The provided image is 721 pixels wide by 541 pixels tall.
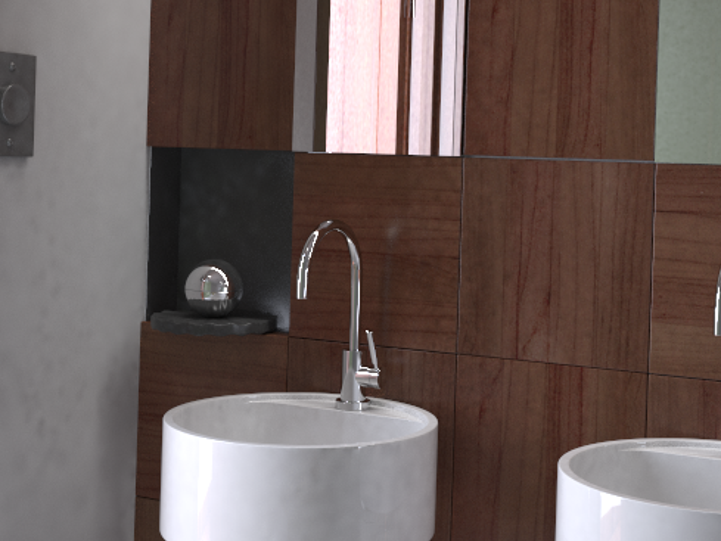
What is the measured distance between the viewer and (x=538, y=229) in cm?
204

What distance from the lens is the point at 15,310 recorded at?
2.13 metres

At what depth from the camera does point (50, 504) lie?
2.24 meters

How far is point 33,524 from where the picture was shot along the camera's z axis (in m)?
2.21

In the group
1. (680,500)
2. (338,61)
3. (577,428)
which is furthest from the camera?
(338,61)

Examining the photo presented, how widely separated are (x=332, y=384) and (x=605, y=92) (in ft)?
2.22

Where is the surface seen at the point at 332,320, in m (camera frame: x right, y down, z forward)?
(-0.05, 0.08, 2.22)

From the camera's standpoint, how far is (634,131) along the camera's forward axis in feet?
6.40

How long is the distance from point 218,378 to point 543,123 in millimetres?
749

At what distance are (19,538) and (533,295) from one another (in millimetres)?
918

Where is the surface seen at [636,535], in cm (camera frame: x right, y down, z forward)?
(33, 31, 157)

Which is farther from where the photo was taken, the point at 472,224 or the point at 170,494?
the point at 472,224

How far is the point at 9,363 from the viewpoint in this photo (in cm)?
213

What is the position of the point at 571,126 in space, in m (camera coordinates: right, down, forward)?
(0.33, -0.22, 2.00)

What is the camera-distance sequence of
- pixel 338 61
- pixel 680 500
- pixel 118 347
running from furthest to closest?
pixel 118 347 → pixel 338 61 → pixel 680 500

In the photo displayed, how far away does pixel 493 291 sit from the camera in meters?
2.08

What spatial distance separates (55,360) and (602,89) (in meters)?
1.01

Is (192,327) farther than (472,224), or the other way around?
(192,327)

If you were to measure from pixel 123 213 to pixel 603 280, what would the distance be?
88cm

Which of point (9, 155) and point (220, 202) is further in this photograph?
point (220, 202)

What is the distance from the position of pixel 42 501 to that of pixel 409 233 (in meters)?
0.75

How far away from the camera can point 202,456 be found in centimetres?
186

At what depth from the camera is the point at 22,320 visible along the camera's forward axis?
2144 millimetres
